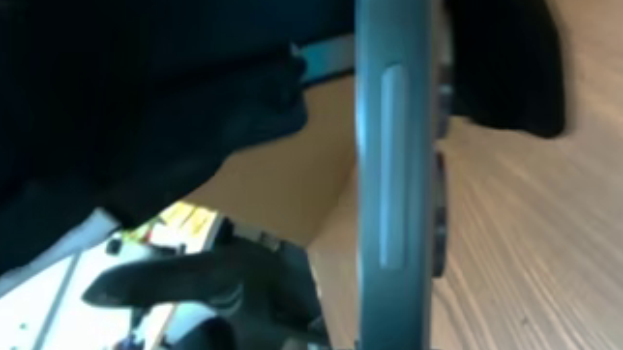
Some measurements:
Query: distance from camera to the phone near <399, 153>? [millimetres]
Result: Approx. 63 mm
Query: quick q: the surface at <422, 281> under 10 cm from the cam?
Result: Yes
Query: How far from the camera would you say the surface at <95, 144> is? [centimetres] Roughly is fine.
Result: Approx. 15 cm
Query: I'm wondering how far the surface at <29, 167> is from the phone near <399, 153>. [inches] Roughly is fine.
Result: Approx. 4 in
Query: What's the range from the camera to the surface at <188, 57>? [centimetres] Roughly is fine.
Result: Approx. 14 cm
